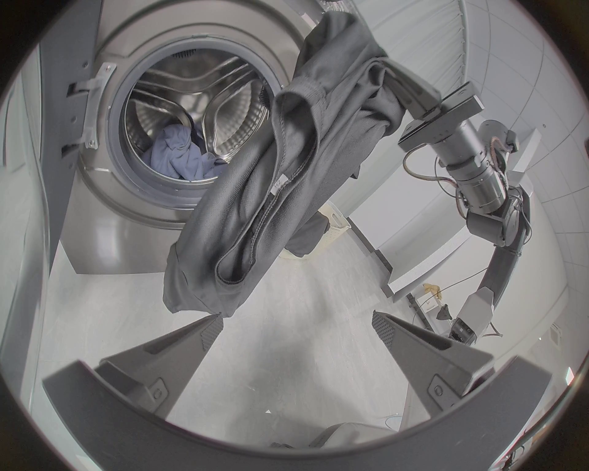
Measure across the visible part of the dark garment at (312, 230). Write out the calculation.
Physical span ≈ 23.0 cm
Edge pixels: (293, 254), (325, 216)
Span in pixels = sqrt((325 - 293)^2 + (254 - 216)^2) = 50 px
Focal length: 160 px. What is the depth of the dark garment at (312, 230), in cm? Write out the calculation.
Distance from the camera = focal length * physical span / span in pixels = 160 * 23.0 / 50 = 73.6 cm
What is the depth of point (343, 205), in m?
2.087
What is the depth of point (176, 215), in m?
0.312
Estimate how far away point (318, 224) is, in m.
0.720
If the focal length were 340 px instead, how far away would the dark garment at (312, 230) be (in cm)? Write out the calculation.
Distance from the camera = focal length * physical span / span in pixels = 340 * 23.0 / 50 = 156.4 cm
